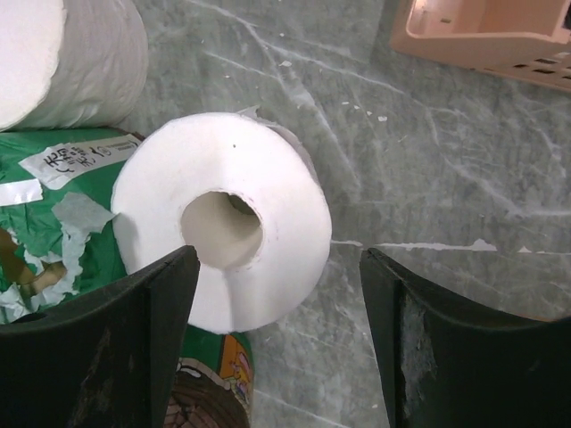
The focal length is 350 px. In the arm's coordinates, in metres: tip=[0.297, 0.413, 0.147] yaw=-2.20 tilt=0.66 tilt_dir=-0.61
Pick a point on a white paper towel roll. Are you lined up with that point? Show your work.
White paper towel roll: at (260, 240)
Spot straight below the gripper: (286, 239)
Error right in the image ~ -0.013 m
Error up in the image ~ -0.004 m
Image right, in the arm's axes = (cos(yaw), sin(yaw)) = (cos(-2.20), sin(-2.20)) = (-0.589, -0.808)
Image up, in the arm's axes = (-sin(yaw), cos(yaw)) = (0.808, -0.589)
Move = error right * image right + error up * image up = -0.013 * (-0.589, -0.808) + (-0.004) * (0.808, -0.589) = (0.004, 0.013) m
Goal = tip + move = (0.297, 0.413) + (0.004, 0.013) = (0.301, 0.426) m
Length of the move = sqrt(0.004**2 + 0.013**2) = 0.014 m
Lined up (within 0.02 m)? 0.014 < 0.02, so yes
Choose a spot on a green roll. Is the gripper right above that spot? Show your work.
Green roll: at (58, 174)
Spot straight below the gripper: (286, 239)
Error right in the image ~ -0.106 m
Error up in the image ~ 0.030 m
Image right, in the arm's axes = (cos(yaw), sin(yaw)) = (cos(-2.20), sin(-2.20)) = (-0.589, -0.808)
Image up, in the arm's axes = (-sin(yaw), cos(yaw)) = (0.808, -0.589)
Move = error right * image right + error up * image up = -0.106 * (-0.589, -0.808) + 0.030 * (0.808, -0.589) = (0.087, 0.068) m
Goal = tip + move = (0.297, 0.413) + (0.087, 0.068) = (0.384, 0.481) m
Length of the move = sqrt(0.087**2 + 0.068**2) = 0.110 m
Lined up (within 0.02 m)? 0.110 >= 0.02, so no
